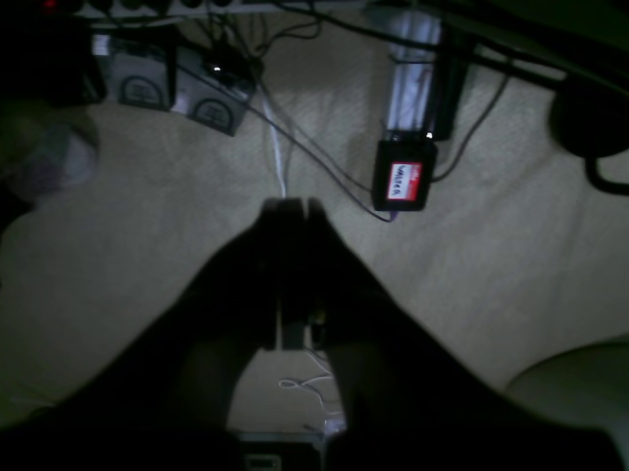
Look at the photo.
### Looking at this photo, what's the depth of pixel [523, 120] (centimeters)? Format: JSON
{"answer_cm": 64.3}

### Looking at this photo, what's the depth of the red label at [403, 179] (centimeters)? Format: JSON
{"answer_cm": 64.5}

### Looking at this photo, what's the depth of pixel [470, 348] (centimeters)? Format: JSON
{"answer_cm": 99.7}

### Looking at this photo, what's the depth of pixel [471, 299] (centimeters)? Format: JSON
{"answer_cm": 88.8}

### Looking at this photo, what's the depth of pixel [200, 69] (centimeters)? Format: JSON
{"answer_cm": 56.3}

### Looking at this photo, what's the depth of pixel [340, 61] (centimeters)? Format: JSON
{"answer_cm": 58.1}

